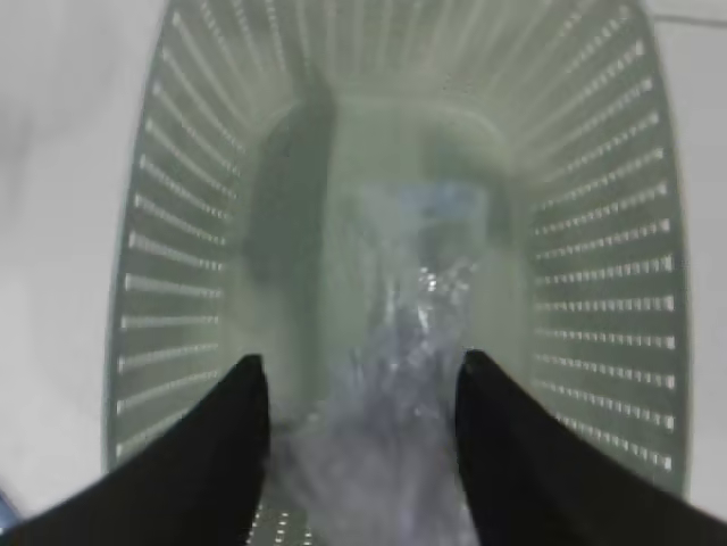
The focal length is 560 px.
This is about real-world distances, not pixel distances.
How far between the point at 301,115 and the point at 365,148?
0.031 m

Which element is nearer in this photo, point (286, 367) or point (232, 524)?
point (232, 524)

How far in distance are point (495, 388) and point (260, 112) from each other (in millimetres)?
185

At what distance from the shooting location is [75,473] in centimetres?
22.6

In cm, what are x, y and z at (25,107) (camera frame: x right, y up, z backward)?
(-14.8, 6.2, -24.4)

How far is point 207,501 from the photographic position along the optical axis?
0.075 meters

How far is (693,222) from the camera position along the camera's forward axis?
0.846 ft

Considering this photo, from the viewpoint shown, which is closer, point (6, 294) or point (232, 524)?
point (232, 524)

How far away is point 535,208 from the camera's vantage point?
0.250 metres

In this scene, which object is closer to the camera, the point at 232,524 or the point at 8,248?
the point at 232,524

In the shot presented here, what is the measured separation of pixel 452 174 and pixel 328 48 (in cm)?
7.8

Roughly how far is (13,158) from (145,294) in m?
0.082

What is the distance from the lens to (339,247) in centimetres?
24.0

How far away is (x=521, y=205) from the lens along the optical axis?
249mm

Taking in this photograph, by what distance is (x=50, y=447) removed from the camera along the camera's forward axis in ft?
0.744

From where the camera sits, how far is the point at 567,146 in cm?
25.8

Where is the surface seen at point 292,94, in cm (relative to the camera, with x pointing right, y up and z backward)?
(-3.3, 7.0, -25.1)

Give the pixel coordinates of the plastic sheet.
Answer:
(398, 341)
